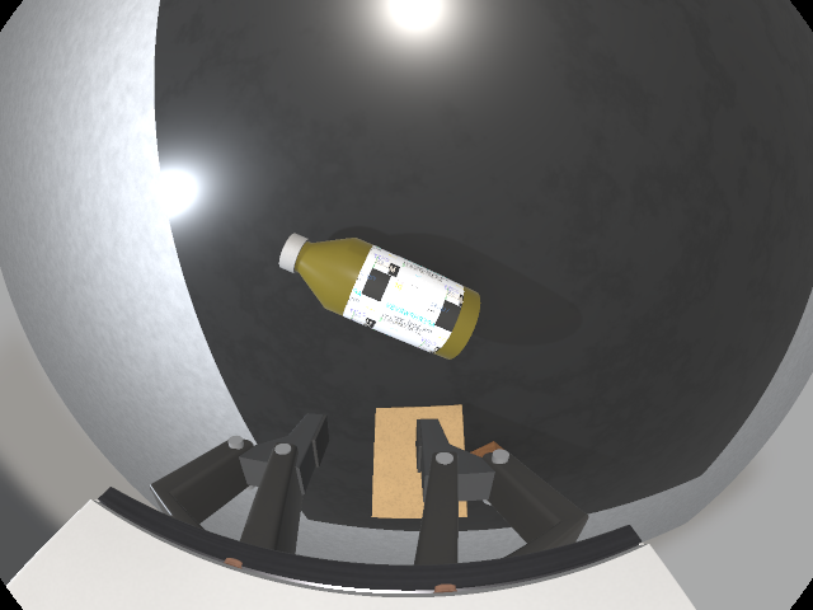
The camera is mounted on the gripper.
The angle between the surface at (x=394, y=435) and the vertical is 27 degrees.
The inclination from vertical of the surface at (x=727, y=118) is 90 degrees.
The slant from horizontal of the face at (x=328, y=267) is 39 degrees.
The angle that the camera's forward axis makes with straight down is 28 degrees.
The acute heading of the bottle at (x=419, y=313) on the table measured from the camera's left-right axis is 24 degrees.
